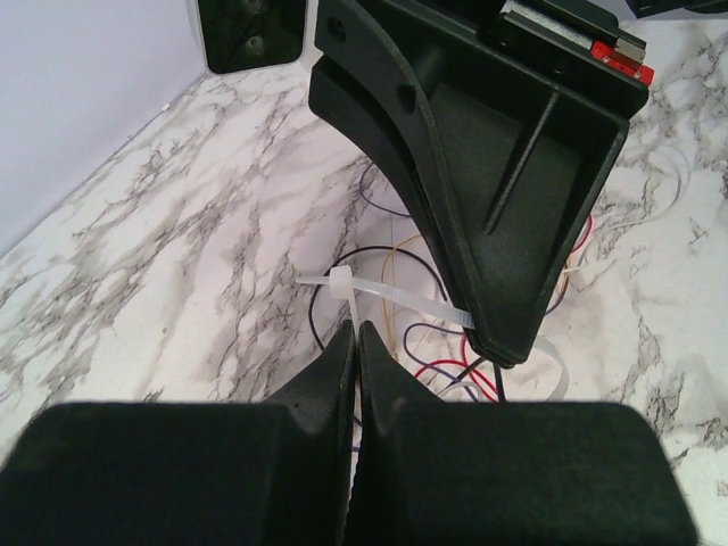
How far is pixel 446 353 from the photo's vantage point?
0.31m

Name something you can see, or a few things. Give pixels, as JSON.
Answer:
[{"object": "wires", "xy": [446, 362]}, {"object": "white zip tie", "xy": [338, 281]}]

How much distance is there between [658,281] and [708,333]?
44mm

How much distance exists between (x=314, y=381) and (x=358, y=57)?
0.333ft

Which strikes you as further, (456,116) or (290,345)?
(290,345)

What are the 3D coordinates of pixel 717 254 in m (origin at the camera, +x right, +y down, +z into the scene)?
(0.241, -0.014, 0.301)

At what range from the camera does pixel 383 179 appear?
42.8 centimetres

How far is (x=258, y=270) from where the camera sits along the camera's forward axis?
0.40 meters

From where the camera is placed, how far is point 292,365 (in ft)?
1.08

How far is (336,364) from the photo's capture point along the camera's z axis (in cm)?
10.3

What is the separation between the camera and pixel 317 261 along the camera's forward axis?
0.39 metres

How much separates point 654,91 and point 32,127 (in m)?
0.69

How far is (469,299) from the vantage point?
0.402 feet

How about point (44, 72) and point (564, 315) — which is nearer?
point (564, 315)

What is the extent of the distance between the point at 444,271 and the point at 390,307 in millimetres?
206

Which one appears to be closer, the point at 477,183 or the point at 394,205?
the point at 477,183

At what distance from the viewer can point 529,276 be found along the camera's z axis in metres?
0.12

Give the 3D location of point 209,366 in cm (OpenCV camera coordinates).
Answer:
(-12.0, 7.2, 34.5)
